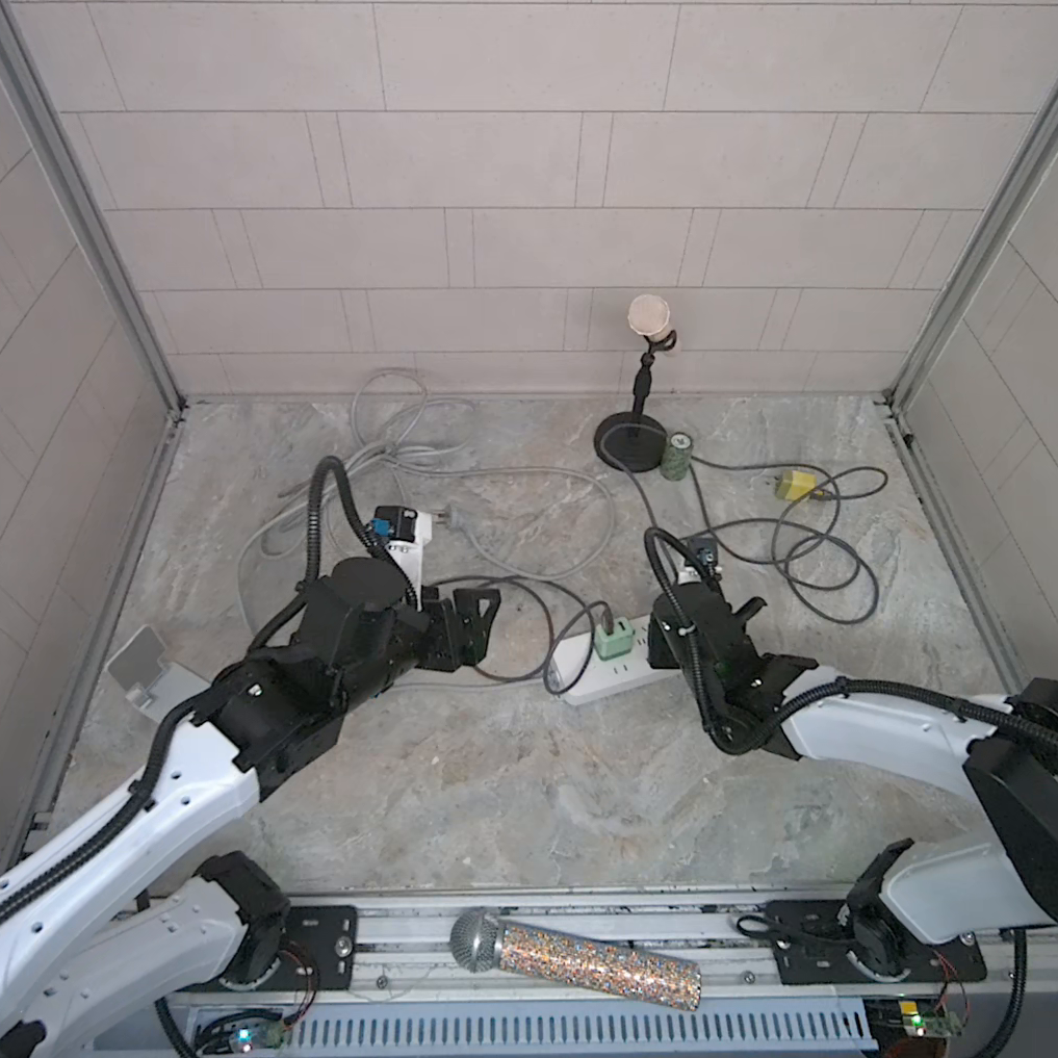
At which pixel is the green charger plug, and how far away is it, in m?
(620, 641), 0.873 m
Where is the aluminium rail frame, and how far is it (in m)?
(680, 973), 0.698 m
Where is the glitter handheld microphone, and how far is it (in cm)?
(481, 940), 70.3 cm
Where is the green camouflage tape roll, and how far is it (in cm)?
(676, 454), 107.0 cm
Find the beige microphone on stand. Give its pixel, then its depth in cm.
(630, 440), 114.0 cm
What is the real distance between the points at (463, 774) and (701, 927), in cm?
28.1
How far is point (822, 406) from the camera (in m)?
1.21
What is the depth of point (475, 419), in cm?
118.7
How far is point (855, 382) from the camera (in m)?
1.24
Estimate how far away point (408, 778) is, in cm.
84.3
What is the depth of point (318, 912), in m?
0.75
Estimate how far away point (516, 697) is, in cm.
90.2
